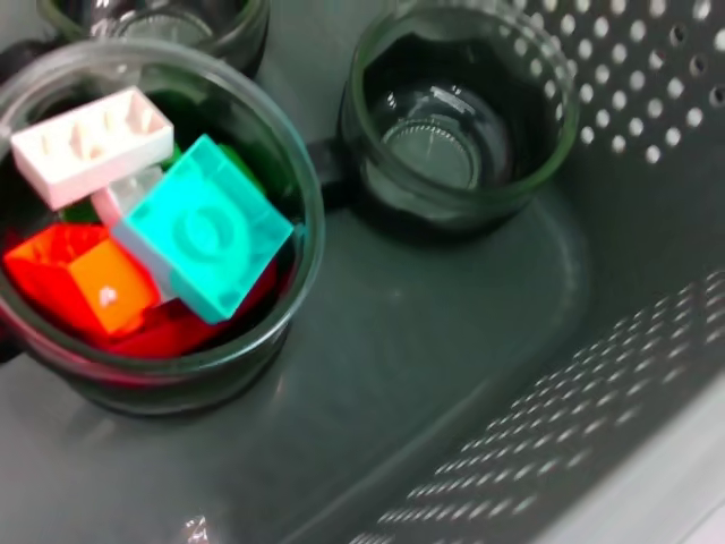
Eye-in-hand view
What is the depth value of the spot at pixel column 377, row 64, in mm? Just the number. Answer: 234
The spot at pixel column 130, row 94 vs the spot at pixel column 68, row 417, which is nearer the lens? Answer: spot at pixel column 130, row 94
Tell me the distance from the viewpoint to the spot at pixel column 245, row 171. Give it in mm. Just the number. Answer: 183
Does the camera see the spot at pixel column 60, row 316 at a greater distance than the spot at pixel column 578, row 297? Answer: no
How much is the distance from the spot at pixel column 245, row 171 to the spot at pixel column 60, row 316, in mm? Just the number. Answer: 58
